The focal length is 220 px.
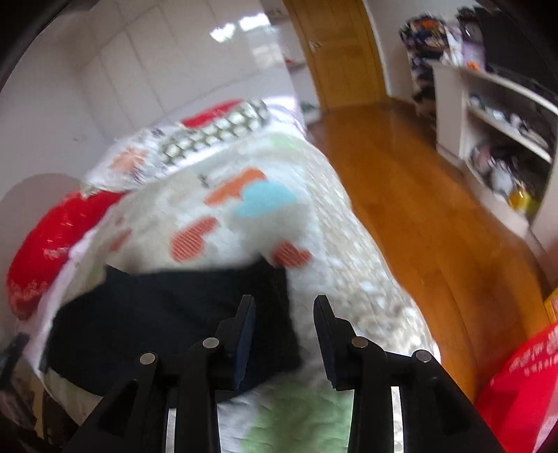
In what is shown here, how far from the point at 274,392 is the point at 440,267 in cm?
81.6

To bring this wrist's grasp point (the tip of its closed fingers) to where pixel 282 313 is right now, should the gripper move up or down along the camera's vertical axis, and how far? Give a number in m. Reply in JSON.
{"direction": "down", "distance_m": 0.022}

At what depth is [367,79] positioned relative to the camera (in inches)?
78.52

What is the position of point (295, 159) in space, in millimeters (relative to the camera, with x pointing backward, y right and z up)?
(-435, 34, 188)

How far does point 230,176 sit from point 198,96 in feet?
6.284

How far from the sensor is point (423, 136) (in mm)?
1334

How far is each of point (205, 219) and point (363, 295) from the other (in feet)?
0.857

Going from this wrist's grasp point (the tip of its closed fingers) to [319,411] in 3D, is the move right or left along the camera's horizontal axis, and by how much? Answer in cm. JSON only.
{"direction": "right", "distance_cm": 2.6}

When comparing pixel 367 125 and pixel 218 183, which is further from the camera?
pixel 367 125

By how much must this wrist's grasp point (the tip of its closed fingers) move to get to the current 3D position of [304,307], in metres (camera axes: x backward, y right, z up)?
(-0.066, 0.022, -0.020)

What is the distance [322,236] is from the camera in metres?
0.264

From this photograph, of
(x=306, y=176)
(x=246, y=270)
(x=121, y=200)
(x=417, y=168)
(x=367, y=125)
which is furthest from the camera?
(x=367, y=125)

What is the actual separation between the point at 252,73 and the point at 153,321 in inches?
85.14

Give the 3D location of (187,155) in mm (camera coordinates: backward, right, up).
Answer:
(-658, -324, 320)

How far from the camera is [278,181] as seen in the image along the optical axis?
0.349 m

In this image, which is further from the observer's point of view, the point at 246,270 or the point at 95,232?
the point at 95,232

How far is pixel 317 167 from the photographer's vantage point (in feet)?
1.461

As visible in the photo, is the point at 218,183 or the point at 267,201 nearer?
the point at 267,201

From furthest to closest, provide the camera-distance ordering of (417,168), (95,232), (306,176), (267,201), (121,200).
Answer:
(417,168) > (121,200) > (95,232) > (306,176) > (267,201)

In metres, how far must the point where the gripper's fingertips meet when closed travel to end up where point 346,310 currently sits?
0.087

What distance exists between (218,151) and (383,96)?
283.2 centimetres

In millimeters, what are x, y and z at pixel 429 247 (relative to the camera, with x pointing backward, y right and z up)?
(-735, 615, 0)

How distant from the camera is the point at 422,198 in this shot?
91.8 centimetres

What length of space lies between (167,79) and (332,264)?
2.338 m

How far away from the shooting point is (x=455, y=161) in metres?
0.954

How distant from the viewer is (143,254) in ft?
1.138

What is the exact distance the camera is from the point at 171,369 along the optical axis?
0.207 feet
